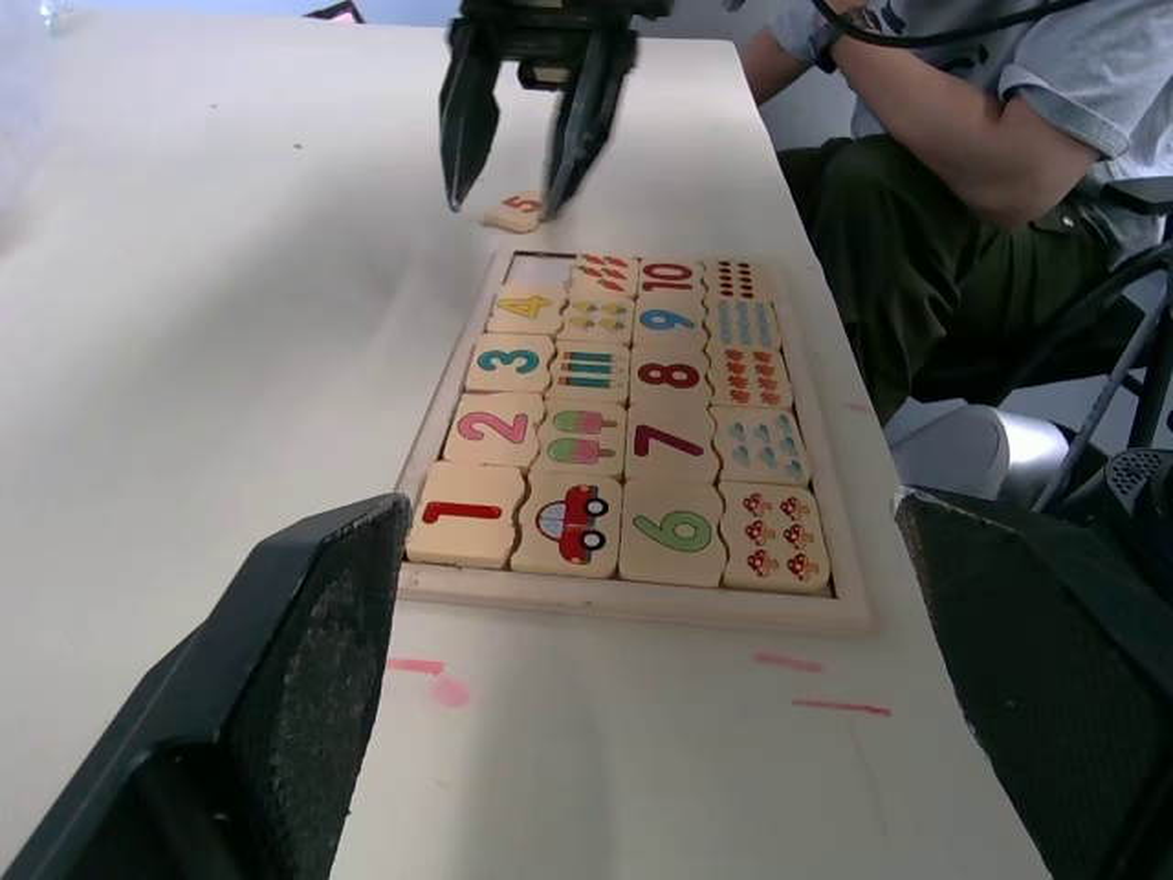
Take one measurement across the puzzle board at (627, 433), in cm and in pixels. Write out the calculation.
Real size ≈ 13.1 cm
Edge pixels: (425, 418), (829, 449)
Size in pixels = sqrt((829 - 425)^2 + (449 - 418)^2) = 405 px
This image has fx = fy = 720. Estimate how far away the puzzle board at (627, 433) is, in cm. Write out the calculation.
Distance from the camera = focal length * real size / size in pixels = 720 * 13.1 / 405 = 23.3 cm
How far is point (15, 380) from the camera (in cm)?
24.4
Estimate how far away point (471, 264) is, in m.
0.33
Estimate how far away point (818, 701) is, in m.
0.16
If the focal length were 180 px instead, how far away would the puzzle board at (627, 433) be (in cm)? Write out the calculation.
Distance from the camera = focal length * real size / size in pixels = 180 * 13.1 / 405 = 5.8 cm
